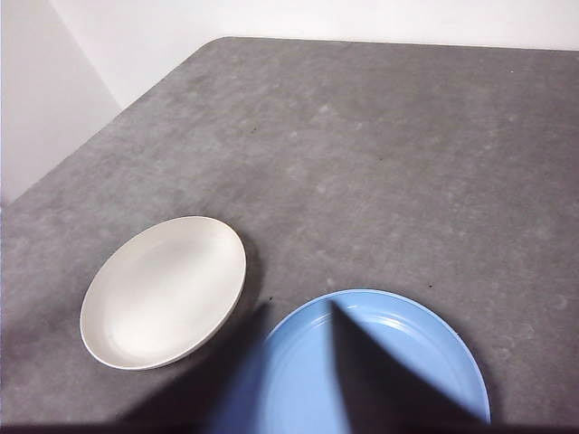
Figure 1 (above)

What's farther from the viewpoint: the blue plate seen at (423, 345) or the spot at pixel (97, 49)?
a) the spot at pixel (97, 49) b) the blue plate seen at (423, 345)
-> a
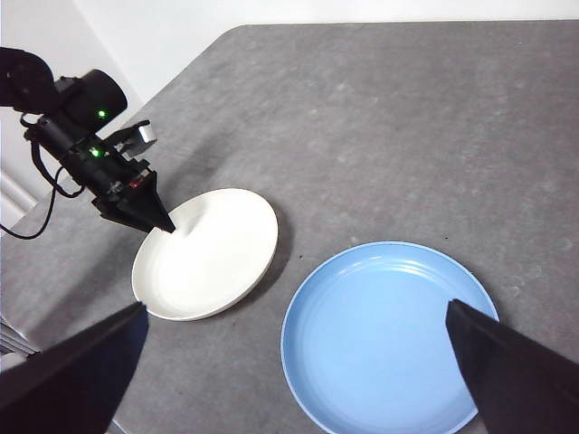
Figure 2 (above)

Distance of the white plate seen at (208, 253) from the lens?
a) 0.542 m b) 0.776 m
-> a
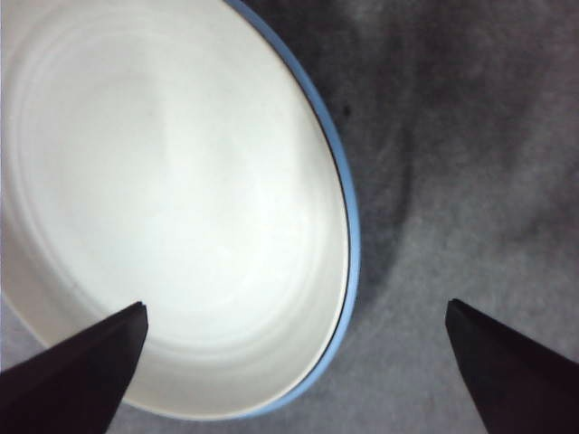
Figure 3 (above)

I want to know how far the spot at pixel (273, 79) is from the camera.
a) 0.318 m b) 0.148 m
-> b
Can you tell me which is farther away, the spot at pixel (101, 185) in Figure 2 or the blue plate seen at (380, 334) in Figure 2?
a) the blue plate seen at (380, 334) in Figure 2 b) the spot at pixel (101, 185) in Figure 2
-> b
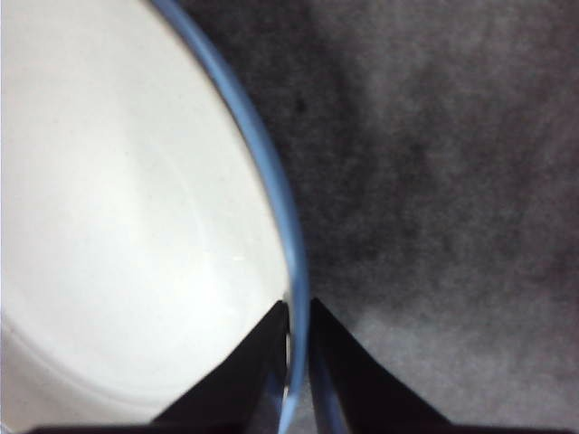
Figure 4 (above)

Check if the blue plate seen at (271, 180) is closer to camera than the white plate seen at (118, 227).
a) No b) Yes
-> b
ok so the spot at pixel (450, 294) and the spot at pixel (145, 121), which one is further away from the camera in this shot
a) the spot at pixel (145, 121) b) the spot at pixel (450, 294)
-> a
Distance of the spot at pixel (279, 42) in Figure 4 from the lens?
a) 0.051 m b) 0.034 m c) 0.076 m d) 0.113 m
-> d
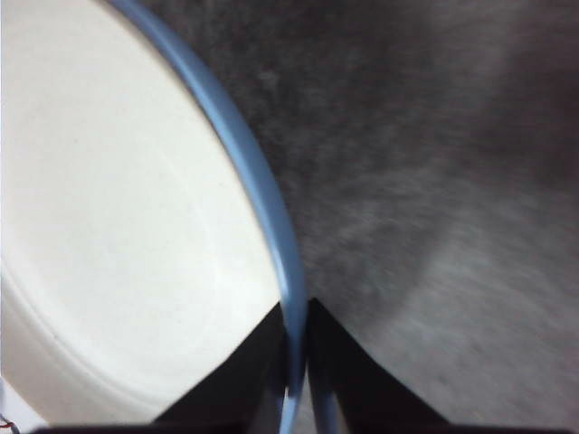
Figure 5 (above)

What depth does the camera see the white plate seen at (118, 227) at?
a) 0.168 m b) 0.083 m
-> a
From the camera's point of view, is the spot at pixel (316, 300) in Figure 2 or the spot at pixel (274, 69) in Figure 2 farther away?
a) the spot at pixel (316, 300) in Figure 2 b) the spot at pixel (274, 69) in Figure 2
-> b
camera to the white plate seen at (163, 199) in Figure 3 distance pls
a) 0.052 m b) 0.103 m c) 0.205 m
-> c
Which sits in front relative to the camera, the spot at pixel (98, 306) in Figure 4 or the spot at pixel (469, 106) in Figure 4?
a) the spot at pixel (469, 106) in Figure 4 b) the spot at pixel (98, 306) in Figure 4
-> a
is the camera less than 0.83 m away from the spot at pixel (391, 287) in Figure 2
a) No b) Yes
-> b
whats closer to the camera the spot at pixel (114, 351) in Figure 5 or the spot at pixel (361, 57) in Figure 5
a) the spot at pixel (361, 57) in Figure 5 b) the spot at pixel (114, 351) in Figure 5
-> a
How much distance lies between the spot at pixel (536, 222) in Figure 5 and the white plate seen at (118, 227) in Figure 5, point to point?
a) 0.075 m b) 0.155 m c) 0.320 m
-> b
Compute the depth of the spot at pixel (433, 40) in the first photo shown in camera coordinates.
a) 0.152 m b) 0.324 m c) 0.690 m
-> c
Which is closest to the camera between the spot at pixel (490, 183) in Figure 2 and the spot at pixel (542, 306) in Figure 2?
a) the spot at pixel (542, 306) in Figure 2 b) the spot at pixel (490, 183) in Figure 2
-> a
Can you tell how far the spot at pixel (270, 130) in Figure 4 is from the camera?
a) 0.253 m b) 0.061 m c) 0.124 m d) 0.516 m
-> c
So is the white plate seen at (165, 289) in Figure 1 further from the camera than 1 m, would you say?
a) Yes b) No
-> b
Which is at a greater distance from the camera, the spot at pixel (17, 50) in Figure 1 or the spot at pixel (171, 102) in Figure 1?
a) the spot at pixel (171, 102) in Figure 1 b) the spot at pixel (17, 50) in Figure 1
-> b
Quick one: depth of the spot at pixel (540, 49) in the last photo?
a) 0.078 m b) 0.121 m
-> b
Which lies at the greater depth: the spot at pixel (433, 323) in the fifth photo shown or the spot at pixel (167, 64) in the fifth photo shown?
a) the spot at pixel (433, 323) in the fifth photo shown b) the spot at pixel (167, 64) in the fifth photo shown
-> a
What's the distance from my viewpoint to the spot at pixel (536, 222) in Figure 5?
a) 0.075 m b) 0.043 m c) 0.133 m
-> c
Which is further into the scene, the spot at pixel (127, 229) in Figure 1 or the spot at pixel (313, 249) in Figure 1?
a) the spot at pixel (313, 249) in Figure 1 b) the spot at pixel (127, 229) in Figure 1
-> b
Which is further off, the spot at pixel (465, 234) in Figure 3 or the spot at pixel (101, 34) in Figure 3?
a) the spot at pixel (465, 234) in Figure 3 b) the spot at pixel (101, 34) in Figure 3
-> b
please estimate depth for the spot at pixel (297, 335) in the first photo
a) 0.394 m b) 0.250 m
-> a
